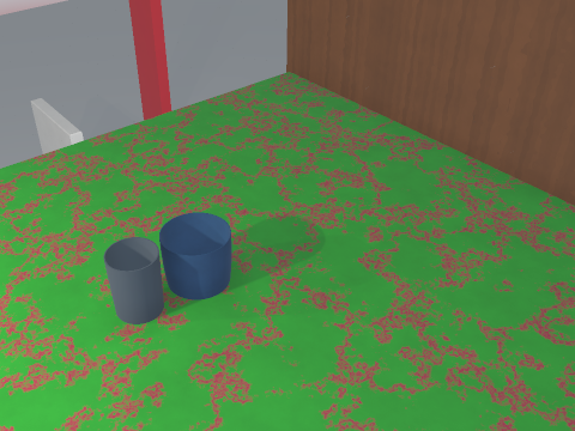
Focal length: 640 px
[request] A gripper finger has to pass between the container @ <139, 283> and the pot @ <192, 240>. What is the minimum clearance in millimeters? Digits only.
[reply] 13
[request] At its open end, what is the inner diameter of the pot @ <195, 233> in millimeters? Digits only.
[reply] 102
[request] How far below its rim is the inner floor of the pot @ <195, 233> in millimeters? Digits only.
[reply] 83
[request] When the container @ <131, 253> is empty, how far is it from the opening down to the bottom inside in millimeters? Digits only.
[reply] 91
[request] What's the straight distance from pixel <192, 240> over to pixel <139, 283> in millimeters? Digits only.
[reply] 161
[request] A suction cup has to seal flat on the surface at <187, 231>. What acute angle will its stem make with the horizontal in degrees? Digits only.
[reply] 1
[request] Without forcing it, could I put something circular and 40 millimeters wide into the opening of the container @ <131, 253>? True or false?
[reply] True
